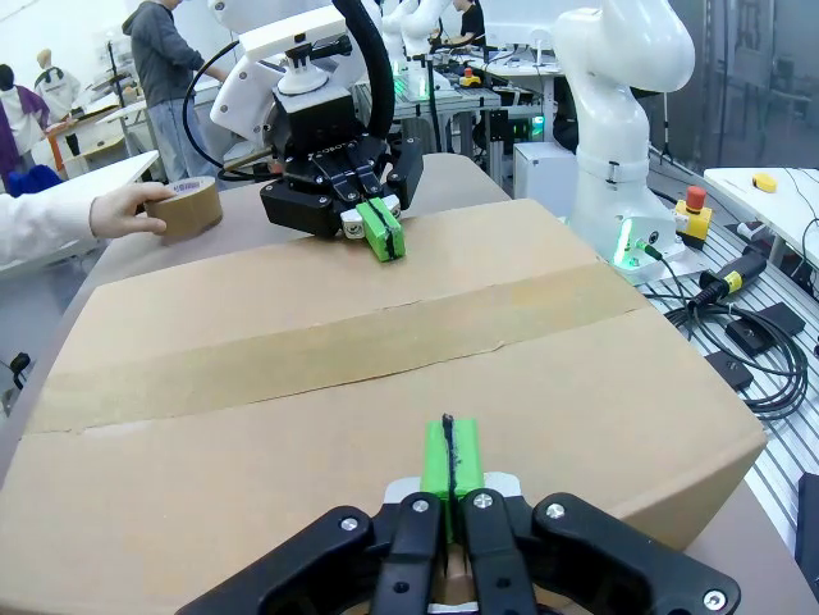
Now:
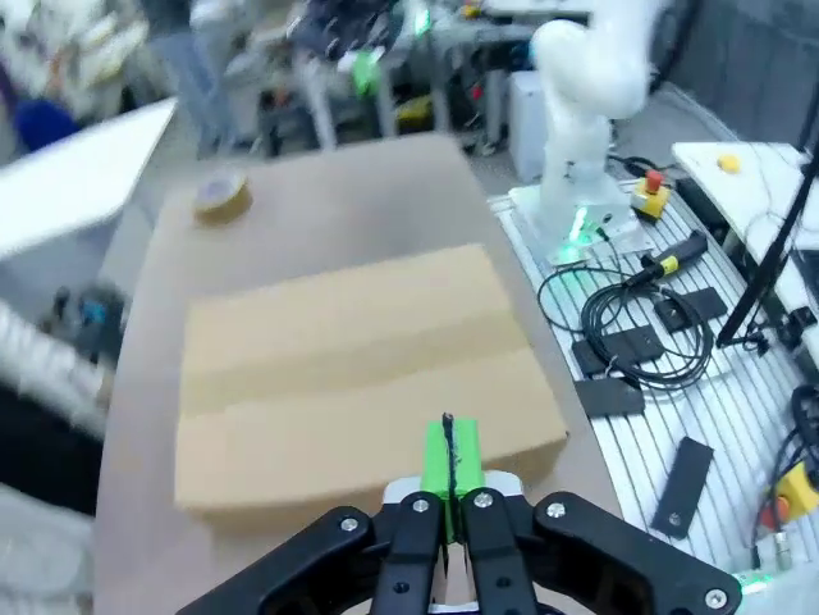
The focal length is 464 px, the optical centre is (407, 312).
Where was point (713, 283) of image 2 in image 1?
[781, 300]
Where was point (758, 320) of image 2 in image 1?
out of view
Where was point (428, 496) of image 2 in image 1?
on the gripper
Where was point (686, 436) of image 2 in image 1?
[805, 473]
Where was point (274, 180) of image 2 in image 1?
[250, 199]
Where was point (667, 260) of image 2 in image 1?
[730, 276]
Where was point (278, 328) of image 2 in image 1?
[214, 296]
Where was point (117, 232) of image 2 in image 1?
hidden
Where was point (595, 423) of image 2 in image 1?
hidden
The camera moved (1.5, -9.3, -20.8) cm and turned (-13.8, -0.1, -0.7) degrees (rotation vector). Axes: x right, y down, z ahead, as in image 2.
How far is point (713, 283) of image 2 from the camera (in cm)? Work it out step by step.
In image 1: (781, 300)
Lens distortion: too large to triangulate
Depth by eye ≈ 77.3 cm
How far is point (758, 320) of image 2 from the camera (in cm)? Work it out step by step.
In image 1: out of view, so can't triangulate
Depth by eye ≈ 71.1 cm
